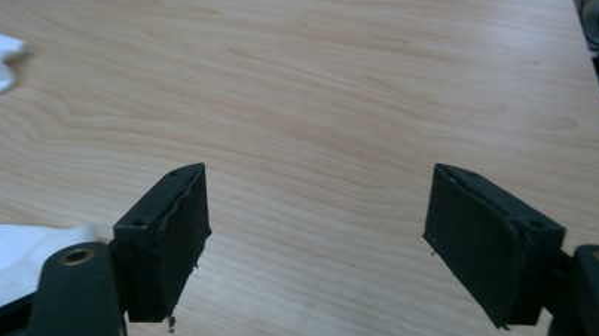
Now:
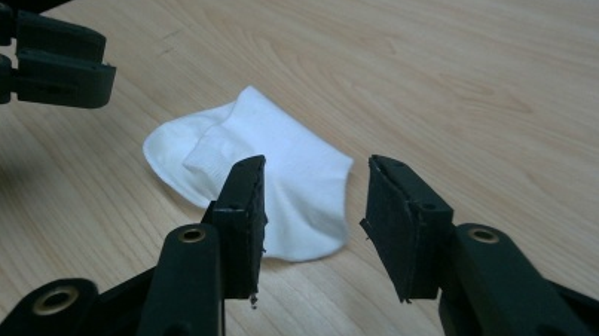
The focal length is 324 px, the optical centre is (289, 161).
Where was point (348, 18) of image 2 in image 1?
out of view
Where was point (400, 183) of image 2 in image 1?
on the gripper
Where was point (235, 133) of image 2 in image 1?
out of view
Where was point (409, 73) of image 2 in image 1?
out of view
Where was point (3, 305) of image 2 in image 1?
out of view
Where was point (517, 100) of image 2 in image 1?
out of view
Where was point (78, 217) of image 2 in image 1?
out of view
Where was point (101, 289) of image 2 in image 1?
out of view
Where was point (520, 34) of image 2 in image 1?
out of view
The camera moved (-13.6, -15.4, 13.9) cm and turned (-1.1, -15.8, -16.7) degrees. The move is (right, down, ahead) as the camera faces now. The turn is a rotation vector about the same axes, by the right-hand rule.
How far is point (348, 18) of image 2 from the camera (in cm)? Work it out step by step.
In image 1: out of view, so can't triangulate
Estimated depth ≈ 28.0 cm
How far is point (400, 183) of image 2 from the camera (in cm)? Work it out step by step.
In image 1: it moves with the camera, so can't triangulate
Estimated depth ≈ 8.3 cm
